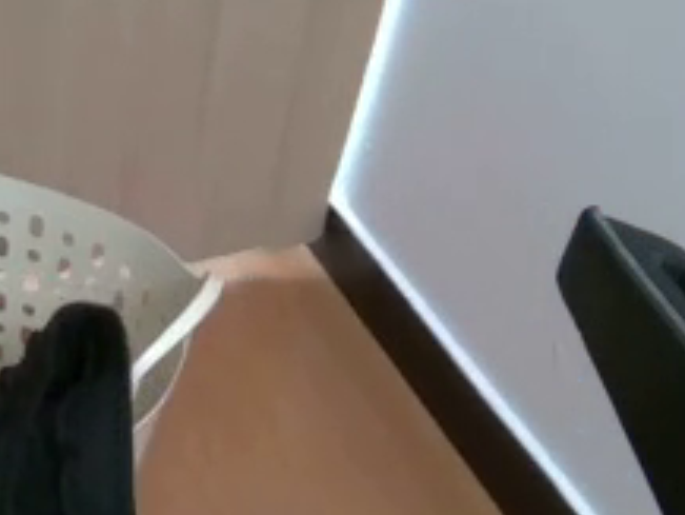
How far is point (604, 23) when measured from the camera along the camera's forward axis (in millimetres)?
1002

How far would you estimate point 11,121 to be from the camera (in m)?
1.126

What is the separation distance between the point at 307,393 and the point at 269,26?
0.439 meters

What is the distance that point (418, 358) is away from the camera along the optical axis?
1298 mm

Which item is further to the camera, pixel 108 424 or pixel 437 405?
pixel 437 405

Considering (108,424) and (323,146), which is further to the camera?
(323,146)

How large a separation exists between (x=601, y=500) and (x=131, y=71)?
674 mm

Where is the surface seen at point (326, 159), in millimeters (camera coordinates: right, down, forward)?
(-25, -130, 1398)

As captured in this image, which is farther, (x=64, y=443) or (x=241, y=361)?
(x=241, y=361)

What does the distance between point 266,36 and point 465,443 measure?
529 mm

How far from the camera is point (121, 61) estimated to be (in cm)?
115.0

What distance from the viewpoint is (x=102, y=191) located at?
1.251 meters

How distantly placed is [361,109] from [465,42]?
0.733 feet

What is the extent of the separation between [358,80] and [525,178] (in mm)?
318

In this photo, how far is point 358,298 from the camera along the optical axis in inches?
55.21

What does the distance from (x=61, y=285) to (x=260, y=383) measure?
1.203ft

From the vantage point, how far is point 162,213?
1.323 meters

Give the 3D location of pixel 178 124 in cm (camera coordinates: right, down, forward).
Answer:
(-20.1, -16.3, 124.5)

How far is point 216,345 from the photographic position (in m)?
1.284

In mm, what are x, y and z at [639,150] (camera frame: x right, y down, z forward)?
(253, -93, 978)

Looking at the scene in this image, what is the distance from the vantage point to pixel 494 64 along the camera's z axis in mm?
1135
